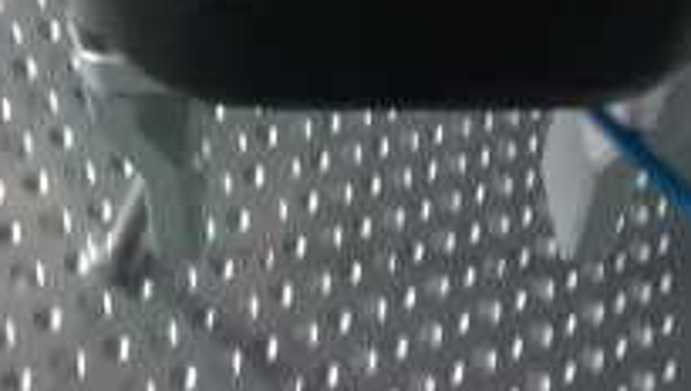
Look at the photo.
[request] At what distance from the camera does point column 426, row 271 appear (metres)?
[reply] 0.343
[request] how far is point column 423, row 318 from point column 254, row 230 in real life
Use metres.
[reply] 0.061
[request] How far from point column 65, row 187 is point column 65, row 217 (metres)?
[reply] 0.011
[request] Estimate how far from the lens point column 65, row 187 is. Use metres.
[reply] 0.300
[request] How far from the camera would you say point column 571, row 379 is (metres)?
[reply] 0.342
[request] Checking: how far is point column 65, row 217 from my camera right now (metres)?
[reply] 0.294
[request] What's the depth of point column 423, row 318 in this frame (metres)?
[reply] 0.329
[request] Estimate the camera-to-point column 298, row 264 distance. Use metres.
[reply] 0.321
